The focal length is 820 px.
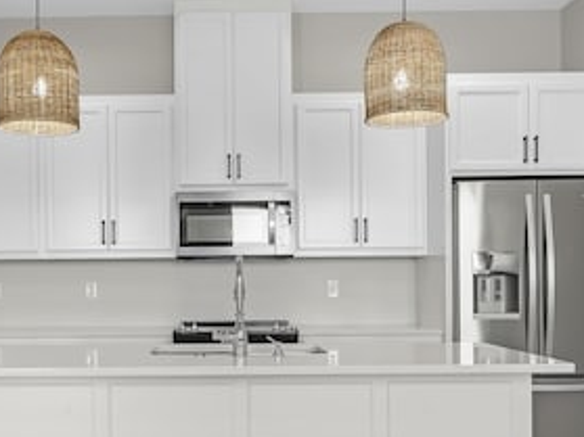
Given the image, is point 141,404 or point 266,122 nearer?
point 141,404

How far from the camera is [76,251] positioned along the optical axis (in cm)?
496

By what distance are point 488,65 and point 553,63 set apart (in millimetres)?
429

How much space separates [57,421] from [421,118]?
1.71 meters

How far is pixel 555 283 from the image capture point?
4.60m

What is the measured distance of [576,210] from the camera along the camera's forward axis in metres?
4.64

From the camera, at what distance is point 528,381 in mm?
3020

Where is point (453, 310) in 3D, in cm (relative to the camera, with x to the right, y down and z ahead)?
(89, 52, 467)

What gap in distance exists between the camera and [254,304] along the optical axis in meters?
5.34

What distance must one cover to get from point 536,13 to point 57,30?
314 centimetres

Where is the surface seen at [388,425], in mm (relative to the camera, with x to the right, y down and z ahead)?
(337, 740, 2946)

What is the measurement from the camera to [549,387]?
15.1ft

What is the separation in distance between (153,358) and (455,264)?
7.25 feet

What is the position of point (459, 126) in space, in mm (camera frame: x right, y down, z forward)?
(942, -523, 4813)

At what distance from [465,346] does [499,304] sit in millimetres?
1325

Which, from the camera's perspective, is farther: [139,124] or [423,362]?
[139,124]

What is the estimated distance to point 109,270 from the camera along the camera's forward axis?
5269 mm

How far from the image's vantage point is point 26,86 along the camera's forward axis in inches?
110

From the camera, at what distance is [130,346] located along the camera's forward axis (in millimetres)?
3465

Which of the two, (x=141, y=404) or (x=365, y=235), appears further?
(x=365, y=235)

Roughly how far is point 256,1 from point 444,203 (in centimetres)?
167
